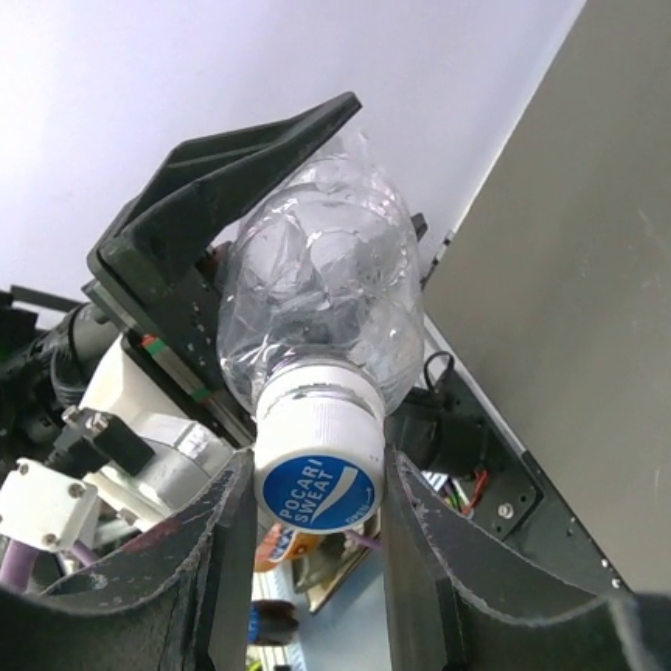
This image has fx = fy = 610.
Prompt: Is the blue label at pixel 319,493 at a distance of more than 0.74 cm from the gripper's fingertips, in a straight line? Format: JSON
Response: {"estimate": true}

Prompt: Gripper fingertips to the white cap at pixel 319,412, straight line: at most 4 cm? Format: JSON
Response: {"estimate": true}

